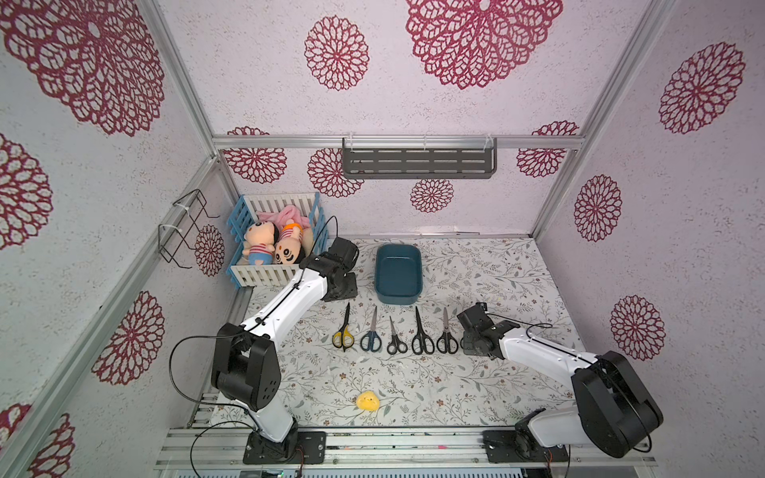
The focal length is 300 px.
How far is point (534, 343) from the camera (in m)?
0.57
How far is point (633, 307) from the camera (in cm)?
80.2
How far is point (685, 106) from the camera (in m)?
0.66
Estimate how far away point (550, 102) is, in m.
0.90
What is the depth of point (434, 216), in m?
1.24
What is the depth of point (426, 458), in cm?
74.6
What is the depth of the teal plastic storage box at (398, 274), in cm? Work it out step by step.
Physical span ≈ 17.6 cm
Endpoints: (374, 274), (422, 274)
Span in pixels = 422 - 374 = 48 px
Distance from the camera = focal length × physical span / span in pixels = 300 × 17.6 / 48 = 110.0 cm
